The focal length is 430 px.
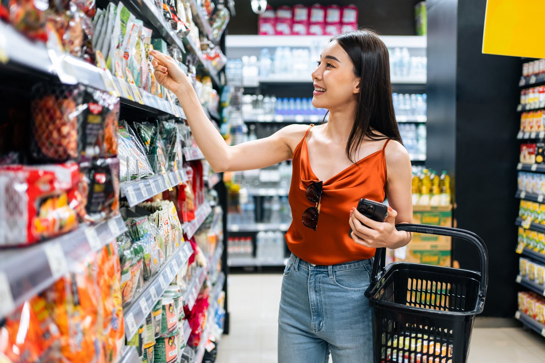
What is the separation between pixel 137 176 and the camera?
1.33m

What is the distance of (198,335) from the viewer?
7.09ft

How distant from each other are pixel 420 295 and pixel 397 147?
53 cm

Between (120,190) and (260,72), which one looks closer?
(120,190)

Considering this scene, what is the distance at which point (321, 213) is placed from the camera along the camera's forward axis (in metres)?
1.45

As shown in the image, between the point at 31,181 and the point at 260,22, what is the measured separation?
17.6 ft

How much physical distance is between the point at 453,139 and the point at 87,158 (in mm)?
3497

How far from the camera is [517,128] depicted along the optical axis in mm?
3734

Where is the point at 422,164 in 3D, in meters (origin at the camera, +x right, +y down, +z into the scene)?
(1.99, -0.22, 5.66)

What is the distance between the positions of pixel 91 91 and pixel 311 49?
190 inches

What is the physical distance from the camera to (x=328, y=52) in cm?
153

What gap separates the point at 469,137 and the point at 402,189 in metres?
2.59

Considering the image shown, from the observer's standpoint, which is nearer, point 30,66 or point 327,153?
point 30,66

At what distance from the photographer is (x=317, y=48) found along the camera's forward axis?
5.27 metres

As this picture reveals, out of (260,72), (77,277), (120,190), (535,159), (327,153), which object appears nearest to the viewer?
(77,277)

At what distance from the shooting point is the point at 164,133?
1.77m

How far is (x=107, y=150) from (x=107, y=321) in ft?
1.14

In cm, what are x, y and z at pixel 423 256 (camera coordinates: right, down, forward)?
(128, 63, 364)

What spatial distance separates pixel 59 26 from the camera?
0.75 meters

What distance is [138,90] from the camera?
4.05 ft

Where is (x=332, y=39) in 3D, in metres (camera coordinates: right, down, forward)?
(0.22, -0.51, 1.56)

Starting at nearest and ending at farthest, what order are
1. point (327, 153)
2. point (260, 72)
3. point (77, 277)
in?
point (77, 277) < point (327, 153) < point (260, 72)

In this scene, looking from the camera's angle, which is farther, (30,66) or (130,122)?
(130,122)
